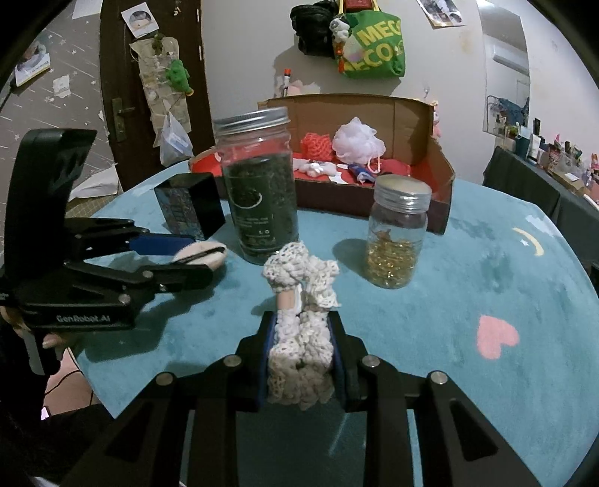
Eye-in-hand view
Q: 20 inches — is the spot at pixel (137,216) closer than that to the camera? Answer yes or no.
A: yes
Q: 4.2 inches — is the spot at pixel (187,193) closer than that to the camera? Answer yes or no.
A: no
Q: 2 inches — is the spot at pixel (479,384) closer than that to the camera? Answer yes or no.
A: no
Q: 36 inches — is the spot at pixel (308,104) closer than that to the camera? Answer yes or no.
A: yes
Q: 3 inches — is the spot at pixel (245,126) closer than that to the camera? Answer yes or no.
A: no
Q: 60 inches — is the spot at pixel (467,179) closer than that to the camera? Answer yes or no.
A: yes
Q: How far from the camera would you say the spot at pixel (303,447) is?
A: 3.5 inches
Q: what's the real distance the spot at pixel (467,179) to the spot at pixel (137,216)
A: 56.0 inches
